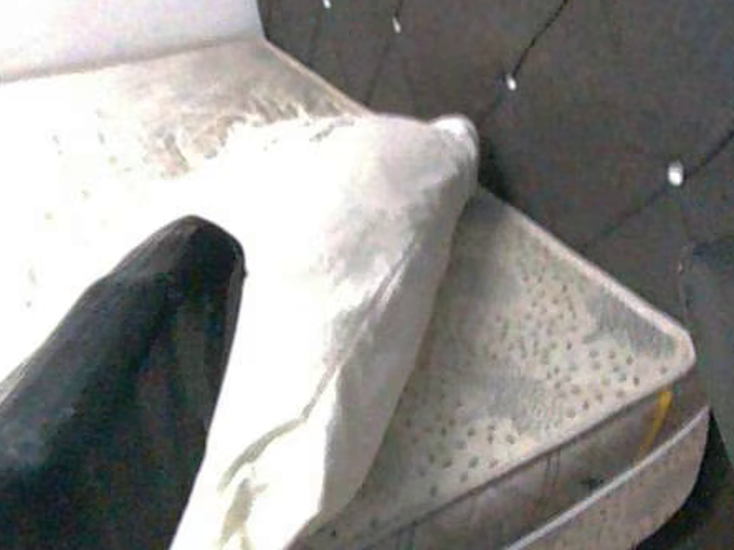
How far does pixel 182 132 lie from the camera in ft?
3.71

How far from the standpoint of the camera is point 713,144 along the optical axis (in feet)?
1.79

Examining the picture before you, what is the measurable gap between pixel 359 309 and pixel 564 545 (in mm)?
284

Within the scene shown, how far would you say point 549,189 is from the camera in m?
0.77

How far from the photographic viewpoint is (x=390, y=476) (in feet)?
1.76

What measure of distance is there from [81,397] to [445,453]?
518 mm

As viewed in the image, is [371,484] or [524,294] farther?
[524,294]

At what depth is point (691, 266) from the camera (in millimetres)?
98

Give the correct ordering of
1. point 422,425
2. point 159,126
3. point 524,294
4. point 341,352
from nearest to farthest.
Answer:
point 341,352, point 422,425, point 524,294, point 159,126

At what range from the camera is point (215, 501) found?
401 mm

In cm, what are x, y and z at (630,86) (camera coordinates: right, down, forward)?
(24.7, -17.6, 60.7)

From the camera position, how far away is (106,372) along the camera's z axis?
66 mm

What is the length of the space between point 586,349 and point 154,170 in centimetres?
69.1

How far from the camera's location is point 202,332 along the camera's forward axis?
0.283 feet

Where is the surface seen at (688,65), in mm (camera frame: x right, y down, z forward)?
(271, -176, 542)

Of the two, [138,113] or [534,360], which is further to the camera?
[138,113]

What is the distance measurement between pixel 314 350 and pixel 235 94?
911 millimetres

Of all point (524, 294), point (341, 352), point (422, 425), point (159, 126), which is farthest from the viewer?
point (159, 126)

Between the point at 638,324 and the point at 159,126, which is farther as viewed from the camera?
the point at 159,126

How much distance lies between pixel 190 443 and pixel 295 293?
411mm

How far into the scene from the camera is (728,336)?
0.09 metres

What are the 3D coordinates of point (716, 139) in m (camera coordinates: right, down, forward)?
(0.294, -0.113, 0.543)

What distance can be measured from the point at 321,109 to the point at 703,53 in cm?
74.2
